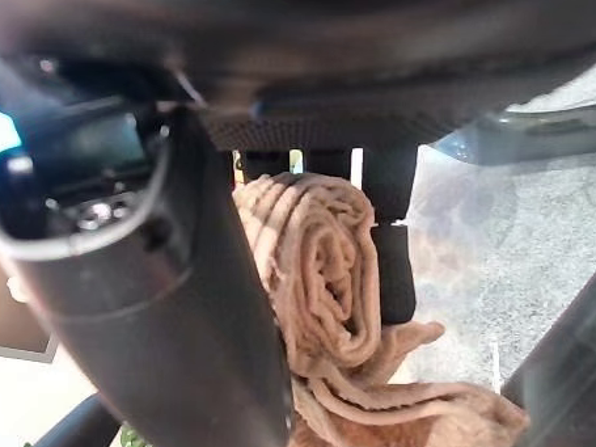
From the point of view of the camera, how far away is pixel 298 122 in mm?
72

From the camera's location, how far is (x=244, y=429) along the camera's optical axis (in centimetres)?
8.2

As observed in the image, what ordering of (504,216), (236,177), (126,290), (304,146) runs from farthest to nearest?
(504,216) > (236,177) > (304,146) > (126,290)

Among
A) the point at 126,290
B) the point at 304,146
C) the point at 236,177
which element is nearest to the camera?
the point at 126,290

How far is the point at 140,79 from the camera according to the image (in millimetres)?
59

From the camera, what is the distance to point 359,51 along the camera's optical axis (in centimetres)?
5.6

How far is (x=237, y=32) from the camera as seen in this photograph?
54 mm

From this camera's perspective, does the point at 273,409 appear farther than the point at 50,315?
Yes

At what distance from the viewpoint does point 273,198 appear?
0.102 m

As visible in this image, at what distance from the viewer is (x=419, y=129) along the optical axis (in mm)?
77

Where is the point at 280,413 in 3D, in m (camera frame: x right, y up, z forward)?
(-0.004, -0.044, 0.088)

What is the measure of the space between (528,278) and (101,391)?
69.7 centimetres

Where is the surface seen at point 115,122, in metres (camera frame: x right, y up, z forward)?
(-0.026, 0.014, 0.058)

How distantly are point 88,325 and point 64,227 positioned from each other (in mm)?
17

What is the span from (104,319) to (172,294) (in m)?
0.011

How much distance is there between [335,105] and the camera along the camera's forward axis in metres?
0.066

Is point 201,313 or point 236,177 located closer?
point 201,313

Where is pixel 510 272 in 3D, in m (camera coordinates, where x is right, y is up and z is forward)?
(0.354, -0.082, 0.672)

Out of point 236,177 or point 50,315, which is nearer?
point 50,315

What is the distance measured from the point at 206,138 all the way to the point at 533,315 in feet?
2.210

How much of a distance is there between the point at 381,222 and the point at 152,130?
0.077m

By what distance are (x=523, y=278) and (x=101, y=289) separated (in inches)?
28.03

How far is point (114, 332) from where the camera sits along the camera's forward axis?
63mm
